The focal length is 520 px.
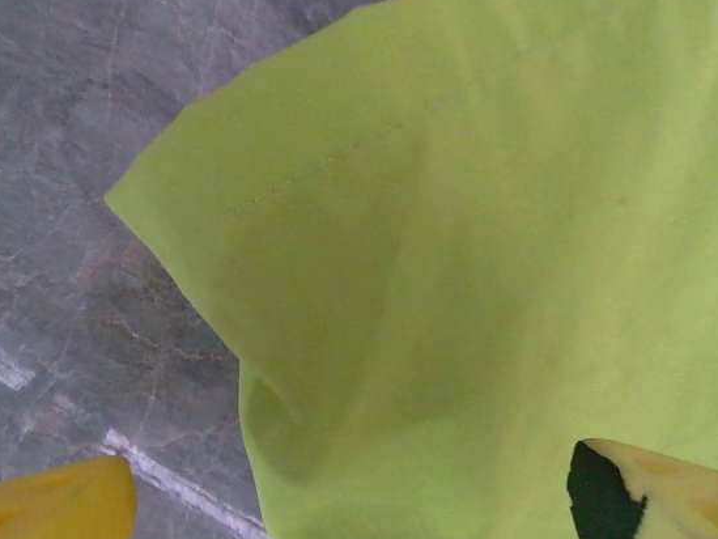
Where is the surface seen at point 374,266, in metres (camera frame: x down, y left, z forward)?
(-0.001, -0.004, 0.118)

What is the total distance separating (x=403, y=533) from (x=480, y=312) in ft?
0.185

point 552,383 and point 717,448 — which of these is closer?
point 552,383

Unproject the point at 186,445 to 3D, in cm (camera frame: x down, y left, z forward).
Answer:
(4.4, 4.4, 12.7)

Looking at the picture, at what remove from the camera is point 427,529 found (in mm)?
124

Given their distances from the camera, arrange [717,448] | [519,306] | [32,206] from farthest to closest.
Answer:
[717,448] > [519,306] > [32,206]

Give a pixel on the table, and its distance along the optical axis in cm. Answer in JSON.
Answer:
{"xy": [37, 225], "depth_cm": 11.0}

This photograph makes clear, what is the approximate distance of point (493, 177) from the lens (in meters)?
0.123

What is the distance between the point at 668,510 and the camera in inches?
2.56

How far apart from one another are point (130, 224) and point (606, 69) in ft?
0.383

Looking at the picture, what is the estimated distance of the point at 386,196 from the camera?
0.117 m

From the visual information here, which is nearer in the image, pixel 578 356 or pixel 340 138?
pixel 340 138

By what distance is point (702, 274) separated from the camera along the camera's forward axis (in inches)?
5.65

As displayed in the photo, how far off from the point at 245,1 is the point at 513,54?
6.1 centimetres

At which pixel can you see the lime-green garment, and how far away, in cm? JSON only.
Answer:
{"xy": [519, 225], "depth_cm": 12.7}

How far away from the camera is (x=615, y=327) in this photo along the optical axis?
138mm

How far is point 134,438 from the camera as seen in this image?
4.89 inches

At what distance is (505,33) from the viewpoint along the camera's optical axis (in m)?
0.117
